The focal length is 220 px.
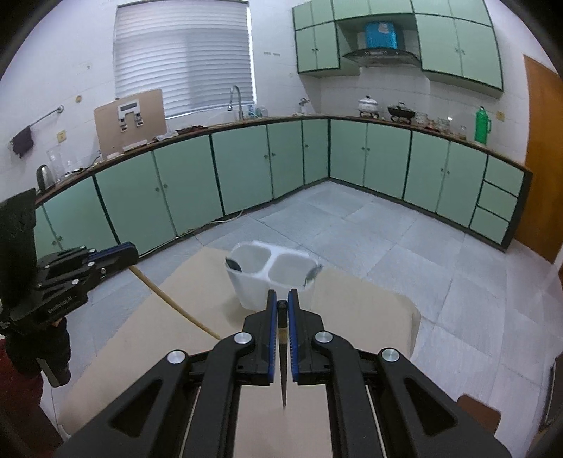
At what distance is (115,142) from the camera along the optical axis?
43.61 inches

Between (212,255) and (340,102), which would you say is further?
(340,102)

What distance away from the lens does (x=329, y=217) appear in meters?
1.793

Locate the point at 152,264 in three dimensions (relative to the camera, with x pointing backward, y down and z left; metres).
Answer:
(-1.388, 0.181, 0.945)

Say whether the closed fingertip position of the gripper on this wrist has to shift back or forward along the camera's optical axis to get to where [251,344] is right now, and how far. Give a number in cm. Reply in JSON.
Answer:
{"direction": "back", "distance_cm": 5.4}

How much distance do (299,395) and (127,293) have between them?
1.366 metres

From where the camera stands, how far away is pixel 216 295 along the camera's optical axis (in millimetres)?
462

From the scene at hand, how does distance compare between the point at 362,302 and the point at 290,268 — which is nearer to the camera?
the point at 290,268

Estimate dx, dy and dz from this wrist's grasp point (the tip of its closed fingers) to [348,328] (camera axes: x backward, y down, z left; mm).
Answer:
(-242, 132, -126)

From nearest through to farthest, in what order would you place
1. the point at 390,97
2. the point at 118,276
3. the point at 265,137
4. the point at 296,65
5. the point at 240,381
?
1. the point at 240,381
2. the point at 118,276
3. the point at 265,137
4. the point at 390,97
5. the point at 296,65

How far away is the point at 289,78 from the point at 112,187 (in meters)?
2.339

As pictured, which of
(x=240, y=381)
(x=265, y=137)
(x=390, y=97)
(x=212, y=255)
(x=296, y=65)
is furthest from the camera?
(x=296, y=65)

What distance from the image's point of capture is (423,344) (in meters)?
0.775

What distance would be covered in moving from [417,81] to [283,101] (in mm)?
1643

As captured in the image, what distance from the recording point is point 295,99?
7.766 feet

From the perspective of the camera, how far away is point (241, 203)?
183.7 cm

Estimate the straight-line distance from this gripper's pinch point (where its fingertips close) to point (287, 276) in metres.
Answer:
0.233

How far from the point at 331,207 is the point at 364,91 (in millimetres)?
1668

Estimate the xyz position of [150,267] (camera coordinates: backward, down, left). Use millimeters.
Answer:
(-1359, 201, 947)

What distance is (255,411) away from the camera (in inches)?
9.93

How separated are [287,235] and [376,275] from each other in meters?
0.706

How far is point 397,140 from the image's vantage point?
1.670 meters

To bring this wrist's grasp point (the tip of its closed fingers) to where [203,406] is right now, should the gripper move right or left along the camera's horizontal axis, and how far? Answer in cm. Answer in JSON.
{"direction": "left", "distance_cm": 2.4}

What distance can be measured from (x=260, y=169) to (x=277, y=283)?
5.408ft

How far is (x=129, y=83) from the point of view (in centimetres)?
114.4

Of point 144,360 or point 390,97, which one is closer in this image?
point 144,360

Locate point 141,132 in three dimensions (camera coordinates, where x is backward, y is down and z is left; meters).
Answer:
(-1.218, -0.790, 1.038)
